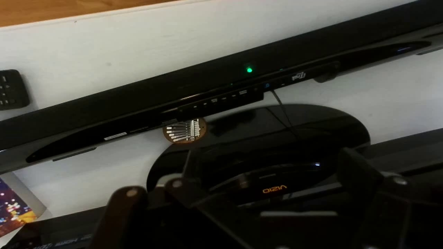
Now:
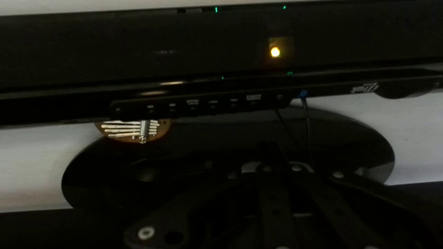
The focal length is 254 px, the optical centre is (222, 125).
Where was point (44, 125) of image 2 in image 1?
[146, 128]
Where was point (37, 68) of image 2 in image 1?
[143, 101]
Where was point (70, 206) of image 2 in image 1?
hidden
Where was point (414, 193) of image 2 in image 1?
[383, 146]
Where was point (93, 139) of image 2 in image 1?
[163, 150]
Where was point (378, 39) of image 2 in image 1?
[299, 52]
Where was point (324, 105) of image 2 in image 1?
[300, 100]
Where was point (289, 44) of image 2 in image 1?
[254, 64]
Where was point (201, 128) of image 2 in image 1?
[225, 130]
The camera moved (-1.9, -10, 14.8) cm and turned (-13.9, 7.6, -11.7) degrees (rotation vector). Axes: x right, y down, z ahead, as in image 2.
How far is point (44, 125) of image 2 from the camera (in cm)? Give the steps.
Same point in image 1: (146, 128)
Lens distortion: small
With the camera's turn undone = (146, 128) rotated by (13.9, -7.6, 11.7) degrees = (112, 43)
Shift in y = 43 − 125 = -82 px
Pixels from centre = 43 − 125 = -82 px
Depth = (focal length × move down − pixels from centre × move ahead) / shift = (254 × (-10) − (-82) × 14.8) / (-82) = (-2540 − (-1213.6)) / (-82) = -1326.4 / (-82) = 16.2 cm
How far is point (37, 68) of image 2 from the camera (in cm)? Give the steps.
Same point in image 1: (143, 101)
Lens distortion: small
With the camera's turn undone = (143, 101) rotated by (13.9, -7.6, 11.7) degrees = (112, 12)
Shift in x = 112 − 37 = 75 px
Pixels from centre = 112 − 222 = -110 px
Depth = (focal length × move right − pixels from centre × move ahead) / shift = (254 × (-1.9) − (-110) × 14.8) / 75 = (-482.6 − (-1628)) / 75 = 1145.4 / 75 = 15.3 cm
